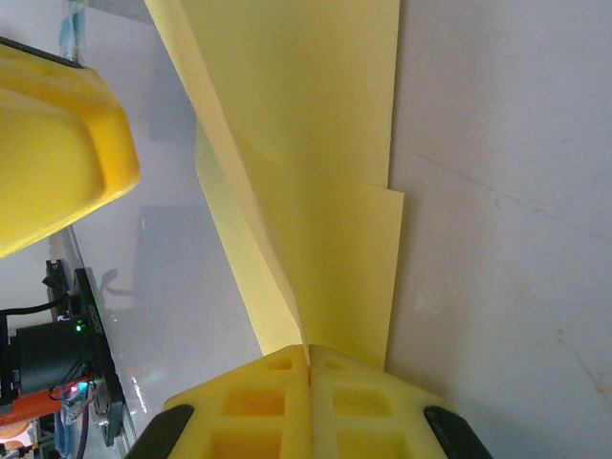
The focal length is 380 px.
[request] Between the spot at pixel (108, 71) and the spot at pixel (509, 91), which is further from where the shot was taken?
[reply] The spot at pixel (108, 71) sits farther back.
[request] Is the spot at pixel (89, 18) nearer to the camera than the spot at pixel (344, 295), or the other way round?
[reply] Closer: the spot at pixel (344, 295)
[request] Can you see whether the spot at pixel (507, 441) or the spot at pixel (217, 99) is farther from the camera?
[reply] I'd go with the spot at pixel (217, 99).
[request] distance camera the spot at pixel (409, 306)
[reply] It's 0.078 m away.
